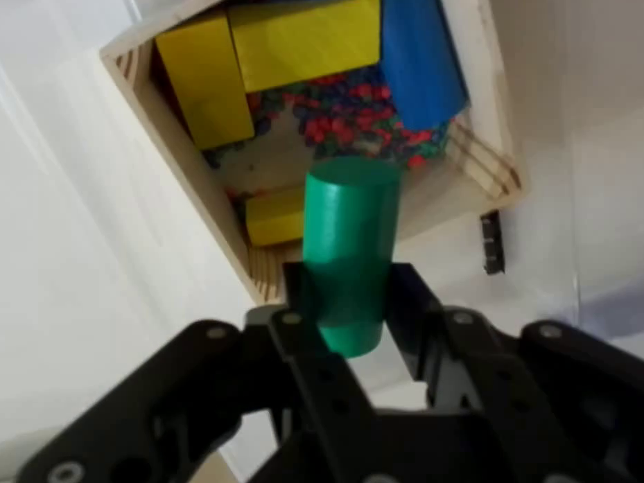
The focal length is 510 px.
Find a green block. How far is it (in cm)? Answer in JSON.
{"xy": [352, 219], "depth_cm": 14.7}
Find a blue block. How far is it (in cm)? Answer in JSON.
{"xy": [422, 63], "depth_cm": 21.7}
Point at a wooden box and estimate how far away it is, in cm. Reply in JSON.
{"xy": [188, 173], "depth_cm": 21.7}
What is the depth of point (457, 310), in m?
0.131
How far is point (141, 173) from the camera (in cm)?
27.2
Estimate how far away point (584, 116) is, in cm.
28.1
